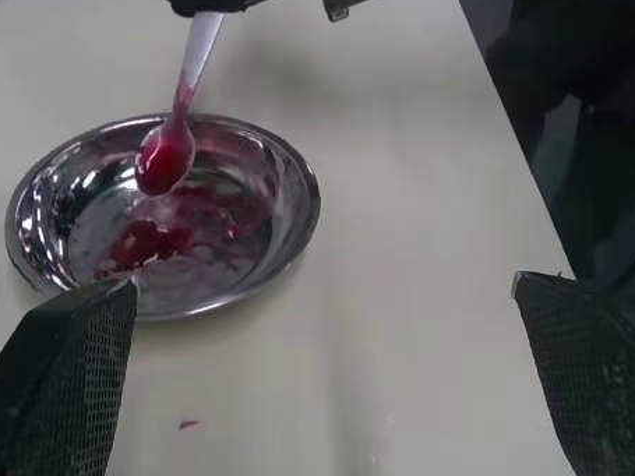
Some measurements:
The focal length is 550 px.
<question>what is distance of the spot at 528,236 to the camera
Round it. Say it as you would aloud.</question>
<answer>Twenty-eight centimetres</answer>
<question>Calculate the distance from the spoon seen at 187,97 to the spot at 451,186. Round it. Say it as you would aloud.</question>
<answer>Fourteen centimetres</answer>
<question>how far apart the spot at 43,325 and the spot at 575,285
Round it. Say it as you would aloud.</question>
<answer>Eight centimetres</answer>
<question>Let me know the depth of the spoon seen at 187,97. Round it. Say it as you would aloud.</question>
<answer>Twenty-seven centimetres</answer>
<question>Estimate how far from the lens the spot at 631,381 is. Round it. Say it as you would aloud.</question>
<answer>Seven centimetres</answer>
<question>Tell me if the spot at 496,112 is nearer to the camera than 19 centimetres.</question>
<answer>No</answer>
